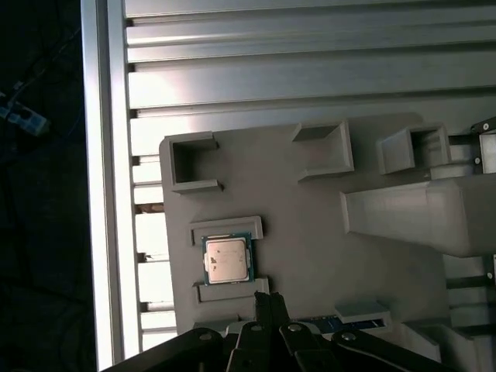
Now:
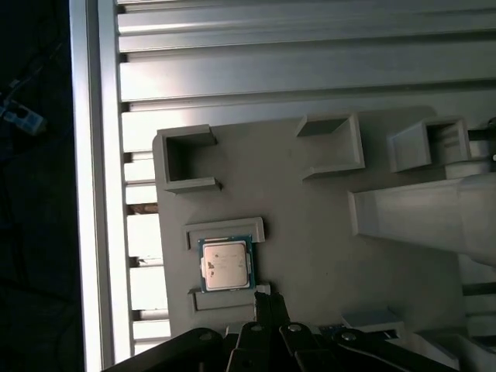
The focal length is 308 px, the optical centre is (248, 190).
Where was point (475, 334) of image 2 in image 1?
[458, 324]
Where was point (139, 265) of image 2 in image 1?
[146, 260]
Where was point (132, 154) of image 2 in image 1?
[139, 157]
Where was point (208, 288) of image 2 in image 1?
[210, 281]
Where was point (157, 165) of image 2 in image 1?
[164, 168]
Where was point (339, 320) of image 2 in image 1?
[332, 311]
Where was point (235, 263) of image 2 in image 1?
[235, 258]
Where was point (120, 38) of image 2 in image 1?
[129, 49]
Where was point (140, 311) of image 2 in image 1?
[147, 304]
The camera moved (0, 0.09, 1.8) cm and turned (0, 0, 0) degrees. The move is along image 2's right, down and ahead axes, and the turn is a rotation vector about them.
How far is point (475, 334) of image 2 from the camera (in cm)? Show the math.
In image 1: (458, 324)
Lens distortion: small
With the camera's turn undone = (458, 324) rotated by (0, 0, 0) degrees = (458, 324)
Shift in x = 458 - 475 = -17 px
Pixels from centre = 458 - 248 = 210 px
Depth = (focal length * move right - pixels from centre * move ahead) / shift = (308 * 0 - 210 * 1.8) / (-17) = (0 - 378) / (-17) = -378 / (-17) = 22.2 cm
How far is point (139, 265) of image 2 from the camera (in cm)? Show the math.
In image 1: (146, 260)
Lens distortion: small
With the camera's turn undone = (146, 260) rotated by (0, 0, 0) degrees = (146, 260)
Shift in x = 146 - 139 = 7 px, too small to triangulate
Depth by eye ≈ 23.2 cm
